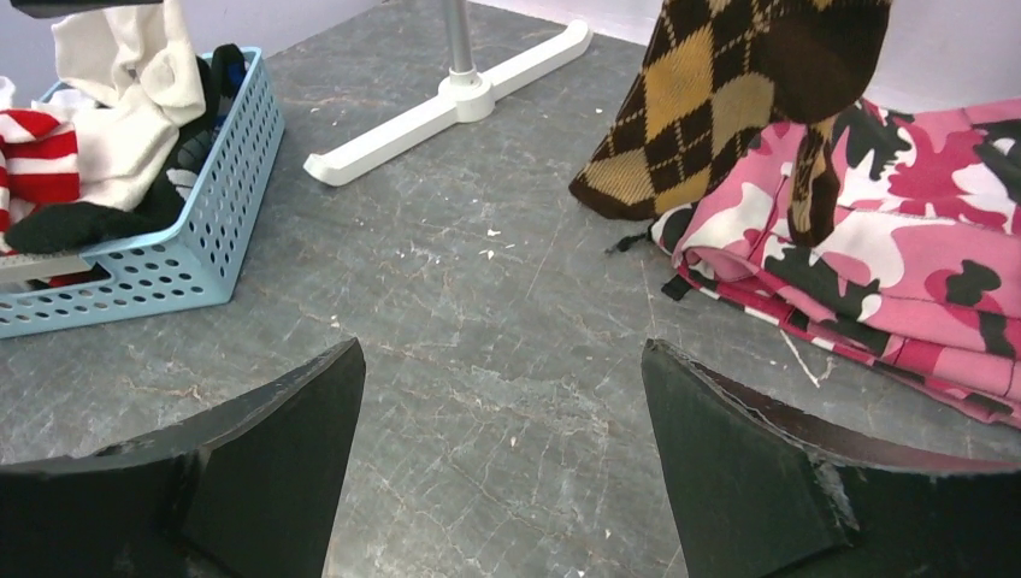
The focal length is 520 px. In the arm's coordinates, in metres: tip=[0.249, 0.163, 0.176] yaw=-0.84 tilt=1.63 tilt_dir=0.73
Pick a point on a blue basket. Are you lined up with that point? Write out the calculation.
Blue basket: at (171, 267)
Going straight down, the gripper lands at: (533, 537)
Gap right in the picture ≈ -0.249 m
Gap up in the picture ≈ 0.171 m
Picture right, in the arm's axes = (cos(yaw), sin(yaw)) = (cos(-0.84), sin(-0.84)) = (0.667, -0.745)
Picture up, in the arm's axes = (-sin(yaw), cos(yaw)) = (0.745, 0.667)
Move = gap right × picture right + gap up × picture up = -0.249 × (0.667, -0.745) + 0.171 × (0.745, 0.667) = (-0.039, 0.300) m
Target = tip + move = (0.249, 0.163) + (-0.039, 0.300) = (0.210, 0.463) m
Length of the move = √((-0.039)² + 0.300²) = 0.303 m
Lined up (within 0.02 m)? 0.303 ≥ 0.02, so no
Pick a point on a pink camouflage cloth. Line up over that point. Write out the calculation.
Pink camouflage cloth: at (898, 295)
Going straight down, the gripper lands at: (533, 537)
Gap right in the picture ≈ 0.227 m
Gap up in the picture ≈ 0.121 m
Picture right, in the arm's axes = (cos(yaw), sin(yaw)) = (cos(-0.84), sin(-0.84)) = (0.667, -0.745)
Picture up, in the arm's axes = (-sin(yaw), cos(yaw)) = (0.745, 0.667)
Move = gap right × picture right + gap up × picture up = 0.227 × (0.667, -0.745) + 0.121 × (0.745, 0.667) = (0.242, -0.088) m
Target = tip + move = (0.249, 0.163) + (0.242, -0.088) = (0.491, 0.075) m
Length of the move = √(0.242² + (-0.088)²) = 0.258 m
Lined up before moving (within 0.02 m)? 0.258 ≥ 0.02, so no
